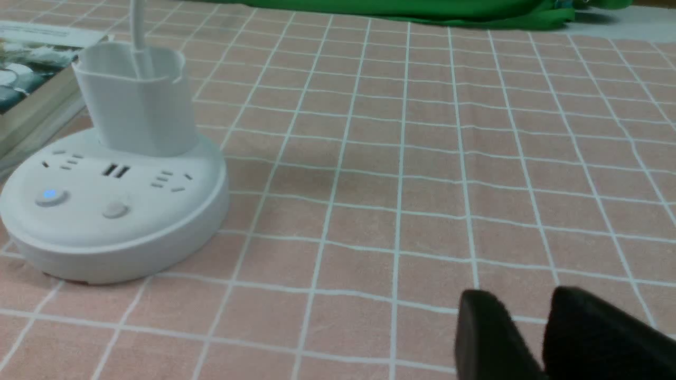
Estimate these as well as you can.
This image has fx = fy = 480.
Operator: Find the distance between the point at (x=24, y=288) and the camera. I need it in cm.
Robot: 26.5 cm.
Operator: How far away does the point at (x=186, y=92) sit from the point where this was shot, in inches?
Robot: It's roughly 11.8 in from the lens.
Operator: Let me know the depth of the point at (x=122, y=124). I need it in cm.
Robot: Roughly 30.8 cm.
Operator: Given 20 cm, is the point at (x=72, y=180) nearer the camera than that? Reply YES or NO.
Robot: NO
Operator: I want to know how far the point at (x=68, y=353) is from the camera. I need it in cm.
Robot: Somewhere near 23.9 cm.
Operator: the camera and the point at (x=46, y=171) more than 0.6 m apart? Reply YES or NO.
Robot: NO
